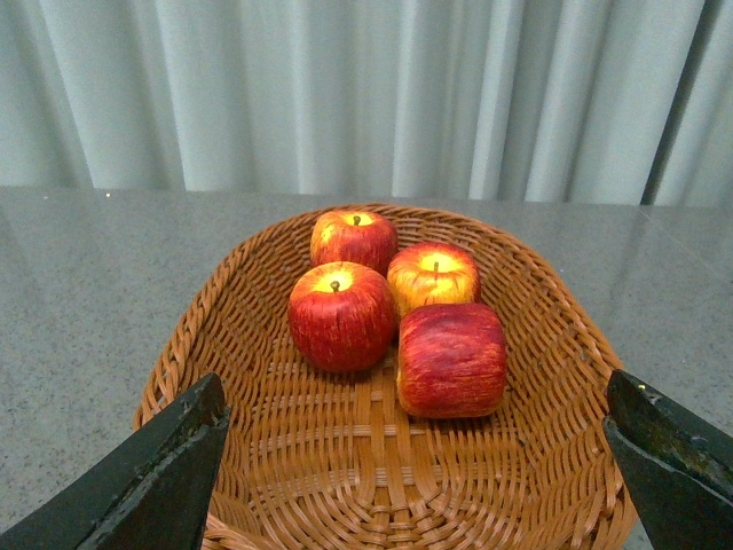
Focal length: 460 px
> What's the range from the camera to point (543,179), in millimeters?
640
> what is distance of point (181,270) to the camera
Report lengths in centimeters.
45.5
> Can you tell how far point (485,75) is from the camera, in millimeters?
580
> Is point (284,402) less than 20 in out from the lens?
Yes.
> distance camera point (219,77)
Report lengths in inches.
23.4
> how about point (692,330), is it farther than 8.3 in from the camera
Yes.
